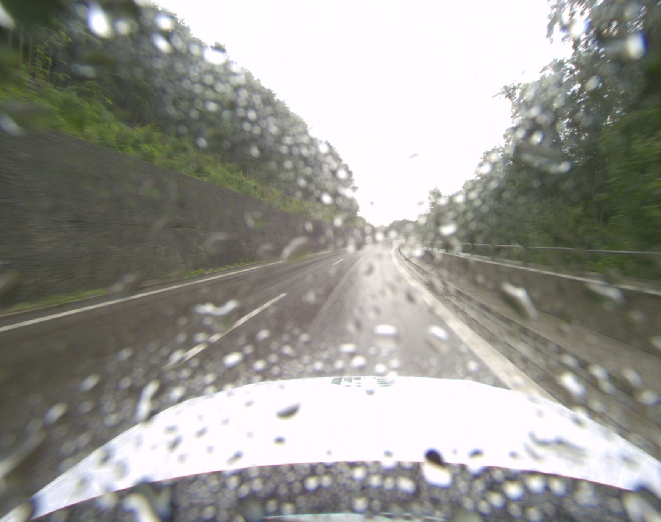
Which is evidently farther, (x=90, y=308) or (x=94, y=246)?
(x=94, y=246)

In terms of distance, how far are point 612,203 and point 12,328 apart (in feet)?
54.3

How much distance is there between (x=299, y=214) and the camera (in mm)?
47627

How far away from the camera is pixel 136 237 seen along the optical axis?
546 inches

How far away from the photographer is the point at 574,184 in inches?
1358

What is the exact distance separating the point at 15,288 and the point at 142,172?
811 centimetres

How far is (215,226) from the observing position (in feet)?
69.9

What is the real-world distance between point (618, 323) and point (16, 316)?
1056 centimetres

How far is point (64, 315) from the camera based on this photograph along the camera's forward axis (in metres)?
8.19

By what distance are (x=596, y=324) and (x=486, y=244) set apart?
61.2 ft

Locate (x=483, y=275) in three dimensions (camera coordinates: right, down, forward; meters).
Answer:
(4.09, 0.36, 9.54)

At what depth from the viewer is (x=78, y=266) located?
10979 mm

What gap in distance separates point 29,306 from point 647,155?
553 inches

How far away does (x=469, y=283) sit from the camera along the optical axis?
36.0 ft

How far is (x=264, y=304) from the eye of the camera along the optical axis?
8990 millimetres

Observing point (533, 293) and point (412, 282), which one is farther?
point (412, 282)

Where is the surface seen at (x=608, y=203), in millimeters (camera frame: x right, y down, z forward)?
(9860, -1998, 12267)

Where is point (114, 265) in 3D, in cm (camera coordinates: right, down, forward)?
(-685, 9, 1239)

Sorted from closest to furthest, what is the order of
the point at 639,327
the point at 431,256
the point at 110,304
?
the point at 639,327 < the point at 110,304 < the point at 431,256

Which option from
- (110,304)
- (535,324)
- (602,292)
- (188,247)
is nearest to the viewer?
(602,292)

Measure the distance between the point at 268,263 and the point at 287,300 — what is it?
15590 mm

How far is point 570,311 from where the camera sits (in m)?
5.39
